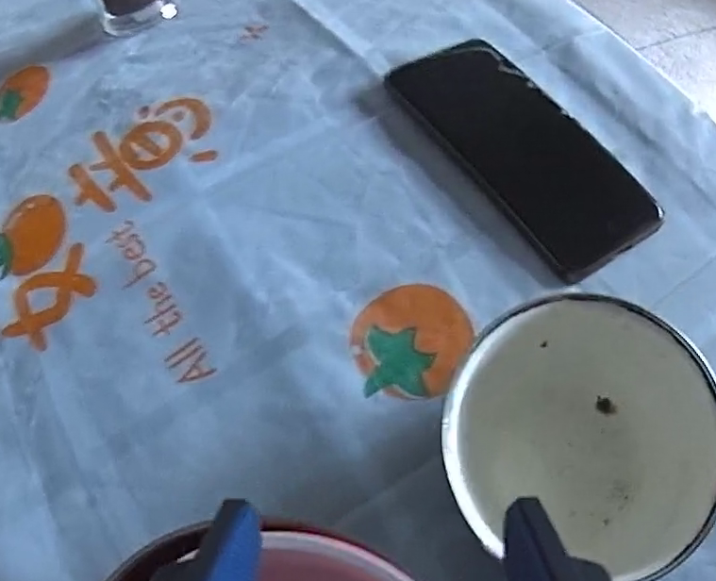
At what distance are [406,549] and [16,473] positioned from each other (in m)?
0.18

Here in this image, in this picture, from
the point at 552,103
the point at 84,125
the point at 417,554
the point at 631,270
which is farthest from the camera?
the point at 84,125

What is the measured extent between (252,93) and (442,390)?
208 mm

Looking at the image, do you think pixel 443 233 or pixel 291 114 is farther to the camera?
pixel 291 114

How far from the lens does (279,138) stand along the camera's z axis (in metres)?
0.31

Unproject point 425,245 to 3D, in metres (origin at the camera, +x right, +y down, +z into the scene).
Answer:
(0.032, -0.021, 0.268)

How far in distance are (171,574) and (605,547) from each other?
0.586ft

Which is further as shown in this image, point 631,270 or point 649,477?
point 631,270

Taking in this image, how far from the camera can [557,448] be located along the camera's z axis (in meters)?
0.22

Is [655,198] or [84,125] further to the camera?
[84,125]

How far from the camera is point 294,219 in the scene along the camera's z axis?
27.9cm

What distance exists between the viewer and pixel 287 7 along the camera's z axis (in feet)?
1.22

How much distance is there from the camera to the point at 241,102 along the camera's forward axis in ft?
1.06

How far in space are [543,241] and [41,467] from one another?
0.836 feet

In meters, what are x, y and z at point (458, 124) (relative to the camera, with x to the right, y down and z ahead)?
(0.053, -0.089, 0.295)

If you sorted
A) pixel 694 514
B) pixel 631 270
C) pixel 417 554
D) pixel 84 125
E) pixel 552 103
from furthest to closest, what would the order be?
pixel 84 125 > pixel 552 103 > pixel 631 270 > pixel 417 554 > pixel 694 514

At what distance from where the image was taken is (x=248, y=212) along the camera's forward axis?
11.14 inches

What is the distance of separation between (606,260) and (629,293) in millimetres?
19

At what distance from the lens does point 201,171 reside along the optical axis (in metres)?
0.30

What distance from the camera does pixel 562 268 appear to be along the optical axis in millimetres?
252

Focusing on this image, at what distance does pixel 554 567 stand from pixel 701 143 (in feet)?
1.00

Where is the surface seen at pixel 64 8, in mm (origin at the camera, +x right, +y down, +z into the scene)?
(-254, -254, 414)

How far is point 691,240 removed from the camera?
0.865ft
